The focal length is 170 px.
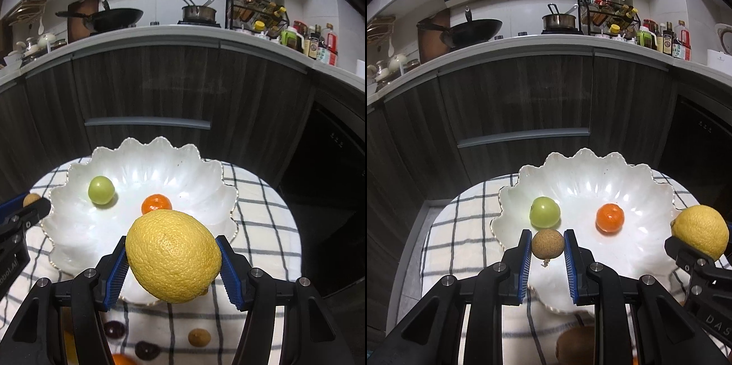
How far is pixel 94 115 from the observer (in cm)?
68.3

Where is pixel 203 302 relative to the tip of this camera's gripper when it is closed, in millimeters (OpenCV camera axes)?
(36, 111, 59)

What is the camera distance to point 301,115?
1.880 feet

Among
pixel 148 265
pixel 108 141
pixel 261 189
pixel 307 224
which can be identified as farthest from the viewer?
pixel 108 141

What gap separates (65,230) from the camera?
8.34 inches

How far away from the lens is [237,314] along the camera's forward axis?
0.171 metres

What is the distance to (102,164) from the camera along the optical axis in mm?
305

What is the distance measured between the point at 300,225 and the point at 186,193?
22.91 inches

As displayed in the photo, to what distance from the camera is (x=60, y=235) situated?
194 mm

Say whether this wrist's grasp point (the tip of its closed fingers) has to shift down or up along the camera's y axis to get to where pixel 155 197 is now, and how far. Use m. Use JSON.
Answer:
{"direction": "up", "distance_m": 0.023}

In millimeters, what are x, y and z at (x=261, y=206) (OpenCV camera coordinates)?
(153, 44, 308)

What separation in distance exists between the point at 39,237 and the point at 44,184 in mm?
151

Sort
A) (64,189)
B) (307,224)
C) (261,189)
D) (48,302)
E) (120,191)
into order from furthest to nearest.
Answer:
(307,224) → (261,189) → (120,191) → (64,189) → (48,302)

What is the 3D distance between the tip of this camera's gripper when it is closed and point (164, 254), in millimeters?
50

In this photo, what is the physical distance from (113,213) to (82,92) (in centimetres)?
64.3

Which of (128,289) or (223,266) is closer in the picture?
(223,266)

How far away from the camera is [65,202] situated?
0.238 metres

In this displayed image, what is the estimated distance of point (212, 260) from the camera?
3.22 inches

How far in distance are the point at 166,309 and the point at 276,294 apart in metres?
0.176

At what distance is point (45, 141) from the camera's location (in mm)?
782

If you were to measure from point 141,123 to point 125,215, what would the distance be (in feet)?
1.738

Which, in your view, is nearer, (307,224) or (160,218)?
(160,218)

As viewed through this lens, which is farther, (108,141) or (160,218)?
(108,141)

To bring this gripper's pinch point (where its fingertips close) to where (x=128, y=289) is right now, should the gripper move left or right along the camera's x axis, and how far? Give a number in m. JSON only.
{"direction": "left", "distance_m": 0.056}

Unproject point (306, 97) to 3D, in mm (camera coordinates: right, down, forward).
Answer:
(512, -354, 511)

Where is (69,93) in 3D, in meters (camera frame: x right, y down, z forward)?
(-0.504, -0.419, 0.593)

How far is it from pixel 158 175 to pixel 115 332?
274 mm
